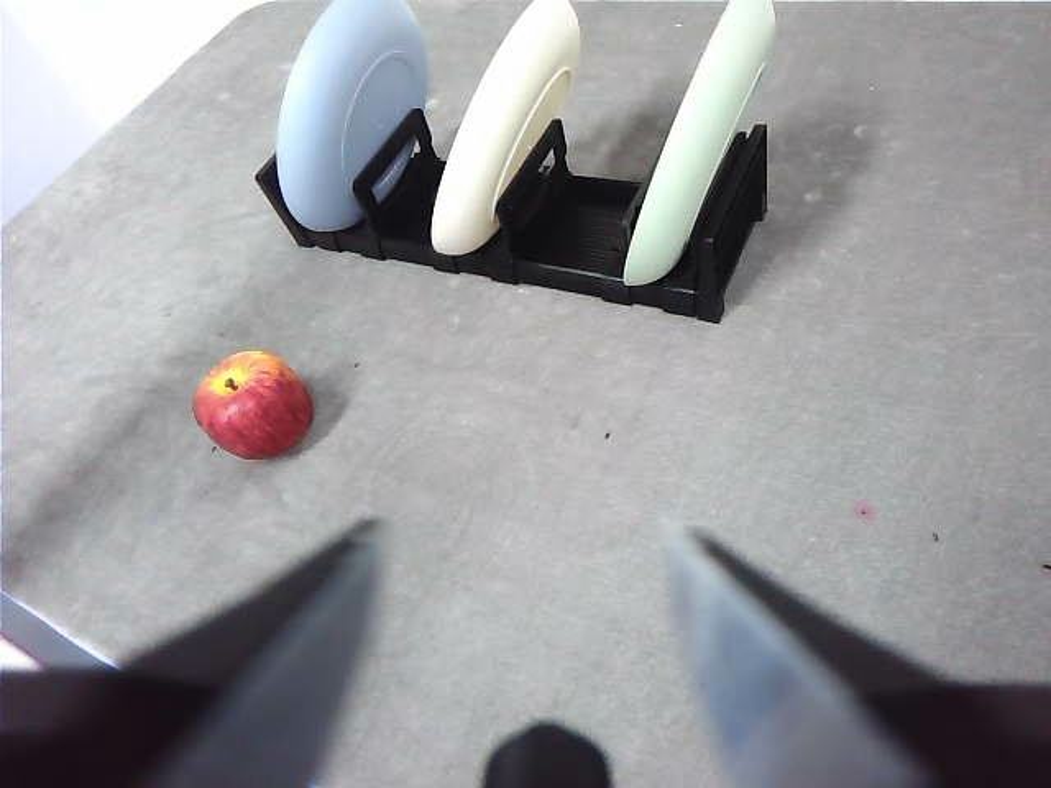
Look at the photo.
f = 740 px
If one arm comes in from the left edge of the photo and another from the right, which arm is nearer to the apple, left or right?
Left.
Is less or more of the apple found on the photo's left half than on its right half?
More.
